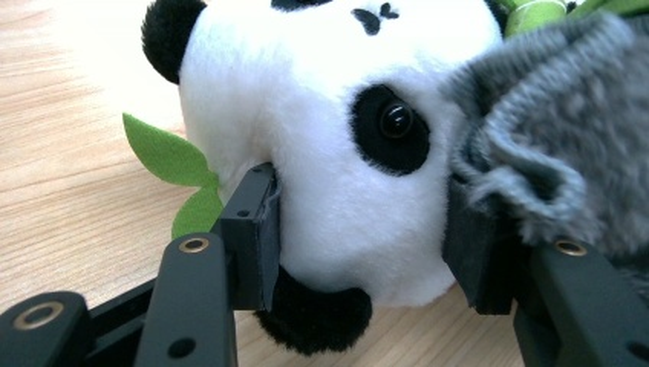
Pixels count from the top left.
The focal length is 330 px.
* **straight-line distance the spot at (616, 272) to the plush panda located at (337, 130):** 68 millimetres
* **straight-line distance the spot at (388, 187) to the spot at (354, 210):** 13 millimetres
* **straight-line distance the spot at (371, 341) to the spot at (576, 210):** 100 millimetres
* **straight-line distance the spot at (31, 57) to the spot at (420, 237):** 225 millimetres
* **the spot at (576, 210) distance from viewpoint:** 69 millimetres
* **camera-to-plush panda located at (337, 130) distance:** 95 millimetres
* **estimated depth of the spot at (388, 187):** 95 millimetres
* **more distant: the spot at (371, 341) or the spot at (616, 272):** the spot at (371, 341)
